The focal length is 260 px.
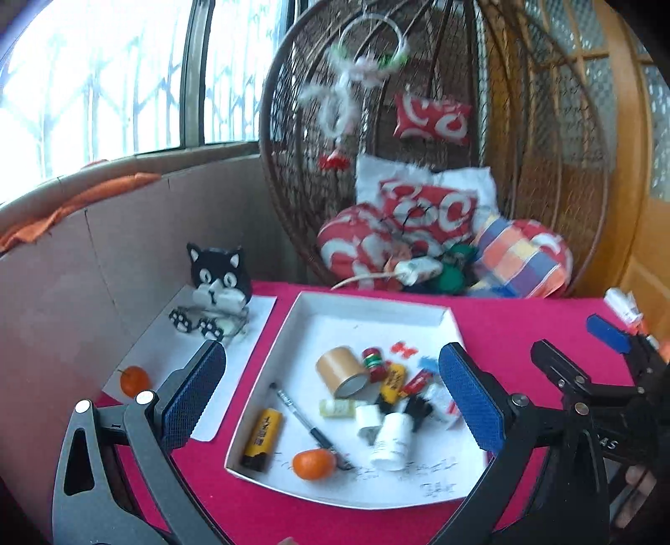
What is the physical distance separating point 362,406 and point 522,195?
3.190 ft

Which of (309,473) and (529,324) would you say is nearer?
(309,473)

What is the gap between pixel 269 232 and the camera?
984 millimetres

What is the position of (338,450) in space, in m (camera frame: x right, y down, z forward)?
(0.008, 0.192, 0.233)

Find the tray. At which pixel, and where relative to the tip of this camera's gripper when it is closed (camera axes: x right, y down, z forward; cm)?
(369,308), offset (6.3, 2.2, 29.3)

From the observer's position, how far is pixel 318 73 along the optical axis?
22.50 inches

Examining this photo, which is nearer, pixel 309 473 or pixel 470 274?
pixel 309 473

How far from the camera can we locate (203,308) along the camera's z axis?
1.315 ft

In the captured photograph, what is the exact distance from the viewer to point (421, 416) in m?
0.24

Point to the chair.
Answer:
[545, 126]

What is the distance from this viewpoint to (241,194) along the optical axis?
0.72m

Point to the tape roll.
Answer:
[339,369]

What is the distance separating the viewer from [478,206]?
0.83 meters

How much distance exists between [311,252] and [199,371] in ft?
1.47

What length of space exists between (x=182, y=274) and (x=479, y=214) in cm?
95.3

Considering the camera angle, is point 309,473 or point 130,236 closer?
point 309,473

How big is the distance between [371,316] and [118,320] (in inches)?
16.50

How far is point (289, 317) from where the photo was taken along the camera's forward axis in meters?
0.38

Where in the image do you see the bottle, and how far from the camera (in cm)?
[392,440], 21.3 cm

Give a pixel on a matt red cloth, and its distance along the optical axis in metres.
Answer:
(503,336), 0.386 metres

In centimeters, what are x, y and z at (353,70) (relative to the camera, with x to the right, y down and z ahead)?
(5.4, -50.7, 49.3)

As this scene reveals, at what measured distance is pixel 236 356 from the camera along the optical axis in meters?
0.35
